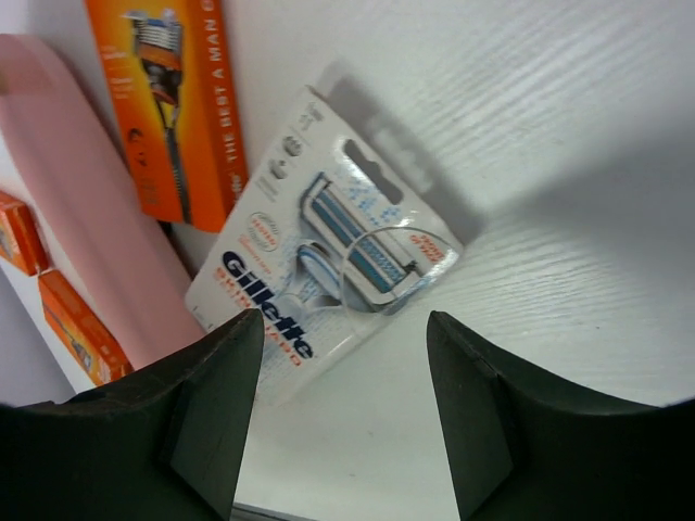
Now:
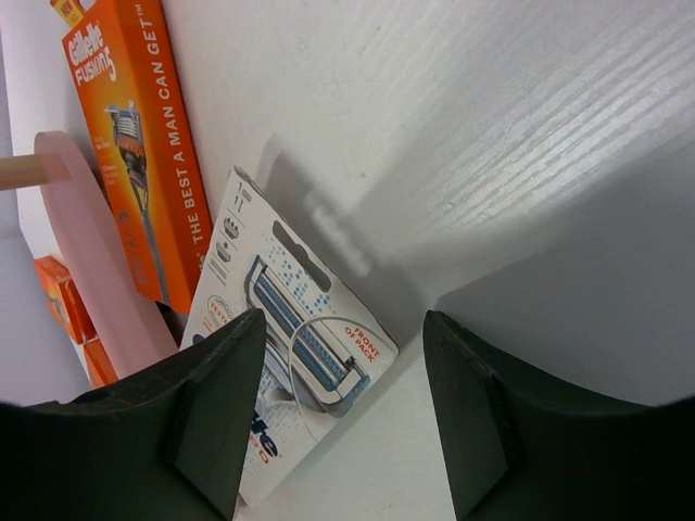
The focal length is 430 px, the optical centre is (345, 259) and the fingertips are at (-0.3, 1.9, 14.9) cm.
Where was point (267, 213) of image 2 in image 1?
[341, 132]
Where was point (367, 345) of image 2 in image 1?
[432, 250]
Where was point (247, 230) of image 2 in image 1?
[311, 148]
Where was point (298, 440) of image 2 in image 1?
[339, 340]
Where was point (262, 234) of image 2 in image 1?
[329, 152]
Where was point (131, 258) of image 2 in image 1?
[141, 178]
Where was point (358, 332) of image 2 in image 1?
[424, 239]
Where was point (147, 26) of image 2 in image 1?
out of view
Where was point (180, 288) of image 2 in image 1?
[211, 207]
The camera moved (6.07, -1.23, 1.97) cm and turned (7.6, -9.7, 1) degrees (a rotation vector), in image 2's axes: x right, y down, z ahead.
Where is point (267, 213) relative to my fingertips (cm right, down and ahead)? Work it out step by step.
Match in image 1: (341, 132)
Lens distortion: small
With the camera's turn undone = (341, 132) rotated by (-7.6, 9.7, -1) degrees = (412, 190)
Shift in x = 412 − 267 = 145 px
Pixels from centre = 412 − 345 = 67 px
Depth = (focal length × move right − pixels from centre × move ahead) / shift = (430 × 6.07 − 67 × 1.97) / 145 = (2610.1 − 131.99) / 145 = 2478.11 / 145 = 17.1 cm
Right of the camera = (x − centre x) × depth / focal length = (267 − 345) × 17.1 / 430 = -3.1 cm
Down from the camera = (y − centre y) × depth / focal length = (213 − 259) × 17.1 / 430 = -1.8 cm
From the fingertips = (right, down, depth) − fingertips = (-3.1, -1.8, 17.1) − (-0.3, 1.9, 14.9) = (-2.8, -3.7, 2.2) cm
If I closed now, would that point be between the fingertips? no
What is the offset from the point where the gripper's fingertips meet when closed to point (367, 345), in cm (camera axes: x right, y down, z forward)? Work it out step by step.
Match in image 1: (432, 250)
Lens distortion: small
With the camera's turn undone = (432, 250) rotated by (-7.6, 9.7, -1) degrees = (512, 306)
Shift in x = 512 − 367 = 145 px
Pixels from centre = 512 − 345 = 167 px
Depth = (focal length × move right − pixels from centre × move ahead) / shift = (430 × 6.07 − 167 × 1.97) / 145 = (2610.1 − 328.99) / 145 = 2281.11 / 145 = 15.7 cm
Right of the camera = (x − centre x) × depth / focal length = (367 − 345) × 15.7 / 430 = 0.8 cm
Down from the camera = (y − centre y) × depth / focal length = (345 − 259) × 15.7 / 430 = 3.1 cm
From the fingertips = (right, down, depth) − fingertips = (0.8, 3.1, 15.7) − (-0.3, 1.9, 14.9) = (1.1, 1.2, 0.8) cm
If I closed now, would that point be between the fingertips? maybe
